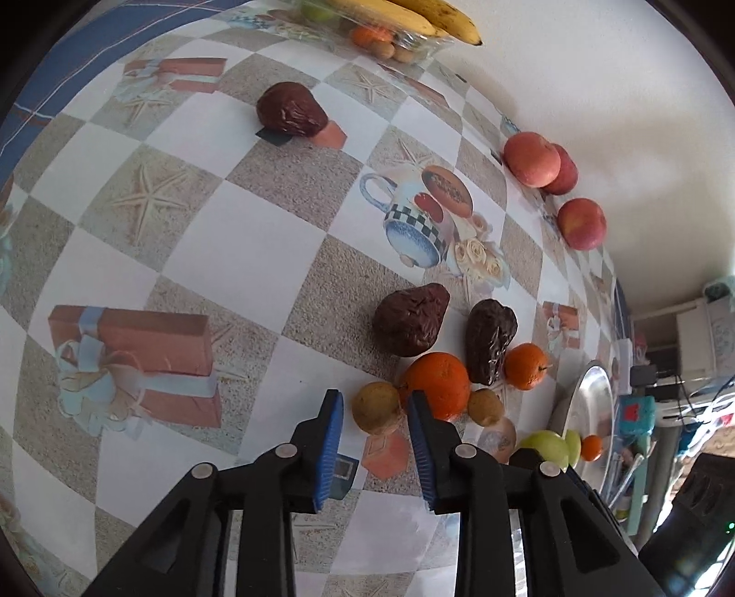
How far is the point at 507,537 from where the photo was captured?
4.4 centimetres

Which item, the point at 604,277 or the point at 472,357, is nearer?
the point at 472,357

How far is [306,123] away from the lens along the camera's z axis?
0.129 m

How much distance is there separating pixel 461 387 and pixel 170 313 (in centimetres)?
14.1

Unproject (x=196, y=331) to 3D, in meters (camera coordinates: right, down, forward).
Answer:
(-0.077, 0.004, 0.107)

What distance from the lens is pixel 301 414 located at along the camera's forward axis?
4.91 inches

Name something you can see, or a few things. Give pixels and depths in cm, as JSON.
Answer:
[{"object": "small brown fruit", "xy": [376, 406], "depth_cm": 12.5}, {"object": "tangerine", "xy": [525, 365], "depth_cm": 18.2}, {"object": "orange", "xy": [437, 383], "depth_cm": 12.6}]

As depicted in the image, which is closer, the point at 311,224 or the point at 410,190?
the point at 311,224

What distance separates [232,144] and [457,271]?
0.170 meters

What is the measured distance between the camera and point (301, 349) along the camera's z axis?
130 mm

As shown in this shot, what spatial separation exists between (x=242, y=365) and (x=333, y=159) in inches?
5.20

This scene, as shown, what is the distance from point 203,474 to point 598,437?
1.351 feet

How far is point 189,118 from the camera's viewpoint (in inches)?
4.34

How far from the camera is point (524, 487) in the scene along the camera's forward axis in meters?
0.065

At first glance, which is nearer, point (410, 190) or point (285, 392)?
point (285, 392)

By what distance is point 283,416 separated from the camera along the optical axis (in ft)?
0.395

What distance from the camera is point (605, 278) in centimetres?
41.2

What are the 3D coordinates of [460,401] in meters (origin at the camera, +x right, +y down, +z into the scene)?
(0.044, 0.039, 0.130)
